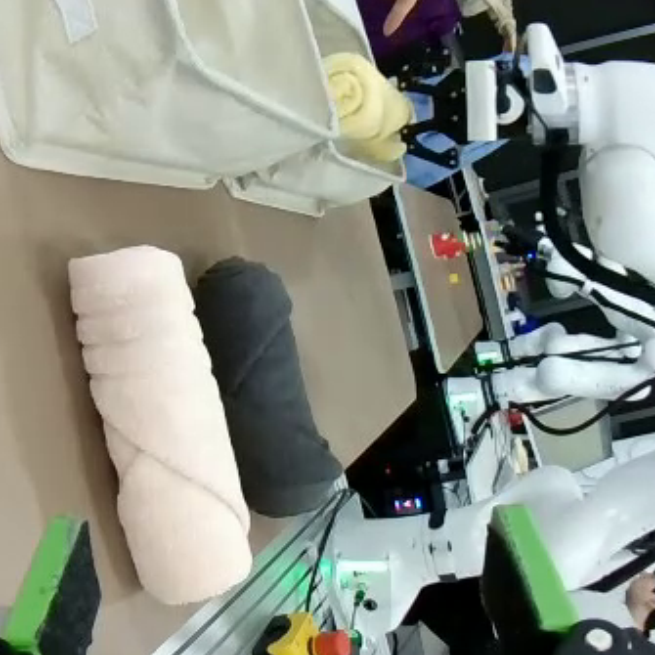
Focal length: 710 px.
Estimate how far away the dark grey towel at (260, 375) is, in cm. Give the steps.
Real size ~ 20.6 cm
Endpoints: (224, 260), (302, 510)
Apparent size = sqrt((302 - 224)**2 + (510 - 260)**2) = 262 px
Distance = focal length * real size / apparent size = 710 * 20.6 / 262 = 55.8 cm
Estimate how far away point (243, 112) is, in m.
0.45
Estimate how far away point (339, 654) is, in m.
0.79
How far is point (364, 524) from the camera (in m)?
1.08
